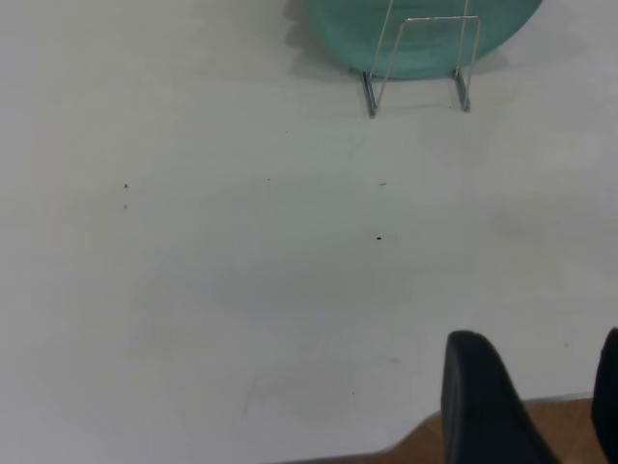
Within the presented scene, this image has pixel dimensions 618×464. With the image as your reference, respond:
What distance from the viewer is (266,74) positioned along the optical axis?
0.576 metres

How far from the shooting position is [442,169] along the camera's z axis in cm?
52.7

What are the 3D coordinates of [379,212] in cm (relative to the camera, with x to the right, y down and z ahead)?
(5.5, -2.3, 50.3)

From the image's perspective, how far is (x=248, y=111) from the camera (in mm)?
555

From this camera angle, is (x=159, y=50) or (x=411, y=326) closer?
(x=411, y=326)

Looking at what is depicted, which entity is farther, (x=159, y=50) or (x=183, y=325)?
(x=159, y=50)

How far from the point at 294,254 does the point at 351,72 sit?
0.689 ft

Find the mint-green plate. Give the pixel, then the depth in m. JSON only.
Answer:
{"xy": [425, 28], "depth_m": 0.514}

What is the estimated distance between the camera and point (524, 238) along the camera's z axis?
0.492 m

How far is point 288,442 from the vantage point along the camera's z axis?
1.317 ft

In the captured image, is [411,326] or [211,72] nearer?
[411,326]

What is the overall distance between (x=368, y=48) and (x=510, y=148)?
0.157m

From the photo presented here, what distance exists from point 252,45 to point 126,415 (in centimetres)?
36.9

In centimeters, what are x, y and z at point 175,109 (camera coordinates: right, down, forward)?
(-13.0, -12.1, 55.3)

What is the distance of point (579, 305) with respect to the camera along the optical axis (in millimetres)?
460

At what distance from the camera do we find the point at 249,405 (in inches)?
16.30

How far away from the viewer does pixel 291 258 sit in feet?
1.567

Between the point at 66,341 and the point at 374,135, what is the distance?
1.018ft
